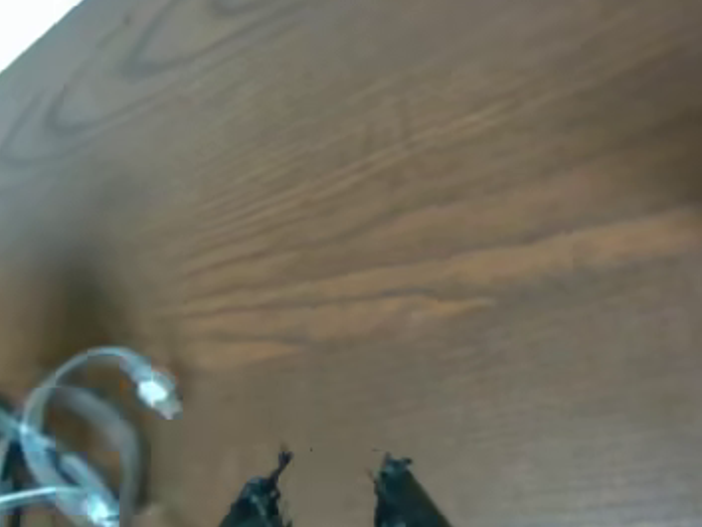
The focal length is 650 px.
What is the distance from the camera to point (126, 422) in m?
0.394

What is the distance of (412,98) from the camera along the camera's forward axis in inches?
12.59

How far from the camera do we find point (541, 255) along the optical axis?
0.265 m

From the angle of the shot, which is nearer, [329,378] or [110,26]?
[329,378]

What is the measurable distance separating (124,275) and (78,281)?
5.6cm

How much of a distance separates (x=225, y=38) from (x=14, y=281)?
0.888 ft

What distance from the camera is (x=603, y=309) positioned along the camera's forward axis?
9.71 inches

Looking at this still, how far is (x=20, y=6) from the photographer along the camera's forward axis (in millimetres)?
544

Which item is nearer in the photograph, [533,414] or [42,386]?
[533,414]

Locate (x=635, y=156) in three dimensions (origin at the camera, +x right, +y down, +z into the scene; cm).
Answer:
(10.7, -4.0, 25.3)

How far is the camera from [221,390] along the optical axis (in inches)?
13.81

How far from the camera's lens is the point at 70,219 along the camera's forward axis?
18.96 inches

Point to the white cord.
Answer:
[64,484]

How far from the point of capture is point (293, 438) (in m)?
0.315

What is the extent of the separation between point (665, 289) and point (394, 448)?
4.95 inches

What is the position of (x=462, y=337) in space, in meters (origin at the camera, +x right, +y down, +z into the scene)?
(0.047, 0.032, 0.277)

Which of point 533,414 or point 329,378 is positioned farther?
point 329,378

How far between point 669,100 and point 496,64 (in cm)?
7.6
